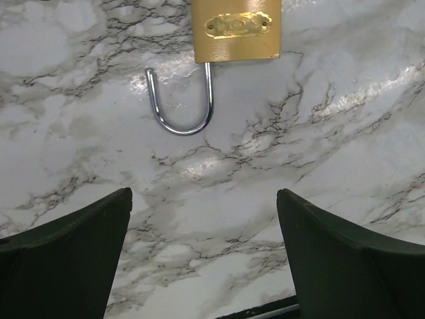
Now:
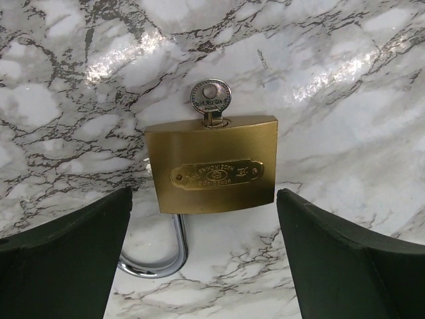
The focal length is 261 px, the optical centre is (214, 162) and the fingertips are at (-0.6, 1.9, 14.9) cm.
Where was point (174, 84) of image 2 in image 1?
out of view
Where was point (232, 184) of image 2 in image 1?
[249, 35]
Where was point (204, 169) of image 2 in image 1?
[229, 19]
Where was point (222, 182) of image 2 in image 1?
[241, 32]
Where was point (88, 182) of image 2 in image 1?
[145, 44]
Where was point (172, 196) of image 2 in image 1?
[204, 45]
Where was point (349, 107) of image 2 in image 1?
out of view
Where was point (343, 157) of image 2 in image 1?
[335, 30]
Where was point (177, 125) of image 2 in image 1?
out of view
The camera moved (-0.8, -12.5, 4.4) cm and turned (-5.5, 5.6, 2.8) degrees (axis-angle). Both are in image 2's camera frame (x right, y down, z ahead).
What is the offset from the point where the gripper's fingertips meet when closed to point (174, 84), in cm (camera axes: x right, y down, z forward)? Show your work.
Same point in image 1: out of view, so can't triangulate
Depth ≈ 13.0 cm
Right of the camera = (x − centre x) × depth / focal length = (174 − 214) × 13.0 / 261 = -2.0 cm
Down from the camera = (y − centre y) × depth / focal length = (84 − 162) × 13.0 / 261 = -3.9 cm
Offset = (right, down, depth) − fingertips = (-2.0, -3.9, 13.0) − (-0.6, 1.9, 14.9) = (-1.4, -5.8, -1.9) cm
Would the fingertips close on that exact spot? no
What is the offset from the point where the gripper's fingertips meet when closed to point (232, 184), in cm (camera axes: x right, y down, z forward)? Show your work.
Same point in image 1: (249, 35)
Lens distortion: small
Corrected for the turn = (249, 35) rotated by (5.5, -5.6, -2.8) degrees = (217, 2)
Parallax in y = 2 − 184 = -182 px
Pixels from centre = 2 − 162 = -160 px
Depth = (focal length × move down − pixels from centre × move ahead) / parallax = (261 × (-12.5) − (-160) × 4.4) / (-182) = (-3262.5 − (-704)) / (-182) = -2558.5 / (-182) = 14.1 cm
Right of the camera = (x − centre x) × depth / focal length = (232 − 214) × 14.1 / 261 = 1.0 cm
Down from the camera = (y − centre y) × depth / focal length = (184 − 162) × 14.1 / 261 = 1.2 cm
Offset = (right, down, depth) − fingertips = (1.0, 1.2, 14.1) − (-0.6, 1.9, 14.9) = (1.6, -0.7, -0.8) cm
Would the fingertips close on that exact spot? maybe
